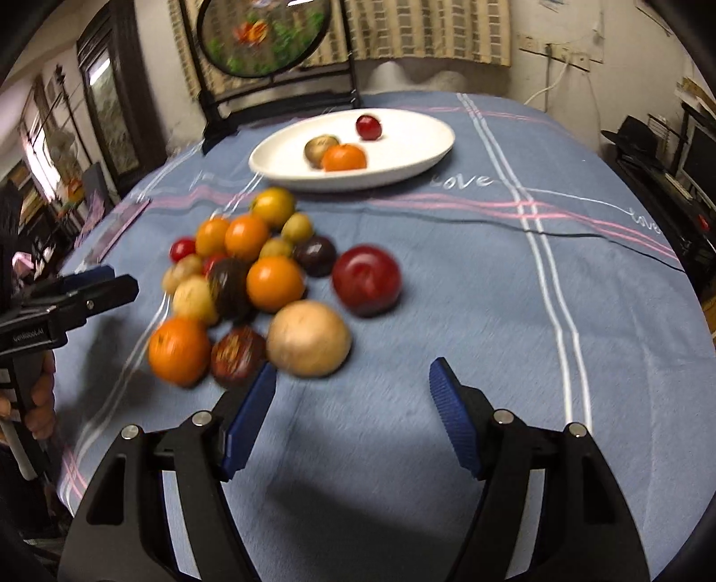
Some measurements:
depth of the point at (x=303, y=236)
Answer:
21.3 centimeters from the camera.
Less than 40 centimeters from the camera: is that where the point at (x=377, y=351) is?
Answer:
Yes
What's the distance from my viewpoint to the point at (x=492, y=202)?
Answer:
About 21.8 centimeters.
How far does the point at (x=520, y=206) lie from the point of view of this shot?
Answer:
Approximately 20.6 centimeters.
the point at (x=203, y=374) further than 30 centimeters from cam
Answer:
No
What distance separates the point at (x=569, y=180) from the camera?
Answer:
22.8 centimeters, roughly.
